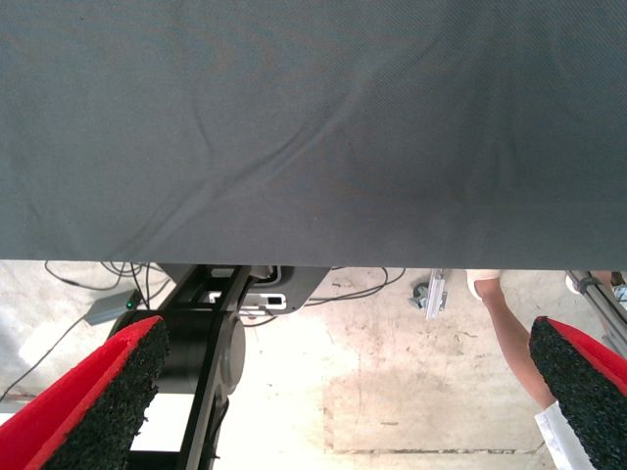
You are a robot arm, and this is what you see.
**Find a black stand and give the pixel.**
(211, 343)

**The spot at pixel (580, 160) is how far from the camera (metres)? Leave out the unit.**
0.210

**Camera-to-spot at pixel (384, 93) range (metres)? Leave out the unit.**
0.191

